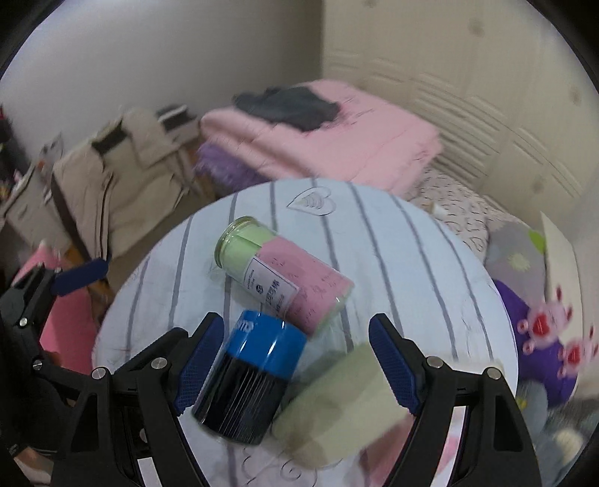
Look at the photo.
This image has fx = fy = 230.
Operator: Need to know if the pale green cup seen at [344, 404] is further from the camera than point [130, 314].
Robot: nope
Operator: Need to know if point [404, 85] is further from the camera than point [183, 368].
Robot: yep
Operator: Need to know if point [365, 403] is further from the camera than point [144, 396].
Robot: yep
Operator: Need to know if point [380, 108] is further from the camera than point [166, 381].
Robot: yep
